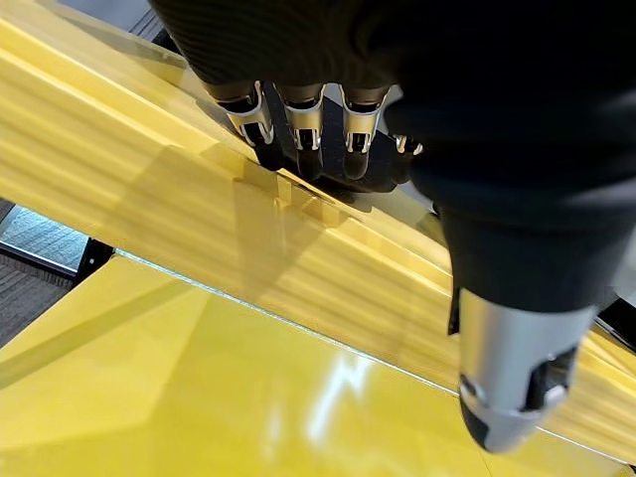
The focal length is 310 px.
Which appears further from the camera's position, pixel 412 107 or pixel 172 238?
pixel 172 238

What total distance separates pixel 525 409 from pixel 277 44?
0.326ft

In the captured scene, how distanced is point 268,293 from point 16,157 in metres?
0.103

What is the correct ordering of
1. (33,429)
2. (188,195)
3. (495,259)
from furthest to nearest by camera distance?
(33,429), (188,195), (495,259)

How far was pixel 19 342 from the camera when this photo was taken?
0.355 meters

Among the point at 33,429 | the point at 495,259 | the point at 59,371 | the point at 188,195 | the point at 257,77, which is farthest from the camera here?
the point at 59,371

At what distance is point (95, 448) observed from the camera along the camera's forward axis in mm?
314

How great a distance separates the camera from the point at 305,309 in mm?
139

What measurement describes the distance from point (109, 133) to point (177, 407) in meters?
0.389

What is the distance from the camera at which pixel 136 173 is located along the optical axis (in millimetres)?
113

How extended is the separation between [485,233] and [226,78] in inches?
3.07

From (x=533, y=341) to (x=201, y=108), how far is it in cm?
21.7

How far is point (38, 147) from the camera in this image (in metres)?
0.109

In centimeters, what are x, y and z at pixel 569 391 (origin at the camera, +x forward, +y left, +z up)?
(20.9, -16.4, -9.0)

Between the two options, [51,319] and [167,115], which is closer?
[167,115]

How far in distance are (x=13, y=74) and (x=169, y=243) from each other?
0.071 meters

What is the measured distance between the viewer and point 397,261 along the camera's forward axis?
134 mm

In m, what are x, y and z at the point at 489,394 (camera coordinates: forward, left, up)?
(0.074, -0.039, -0.032)

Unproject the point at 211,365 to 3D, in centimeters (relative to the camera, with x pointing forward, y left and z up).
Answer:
(48.0, 17.5, -16.7)

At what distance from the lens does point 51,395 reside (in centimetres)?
33.0

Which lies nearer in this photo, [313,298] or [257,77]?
[257,77]

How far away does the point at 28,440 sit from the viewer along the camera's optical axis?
28.9cm

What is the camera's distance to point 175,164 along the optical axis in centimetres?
11.3
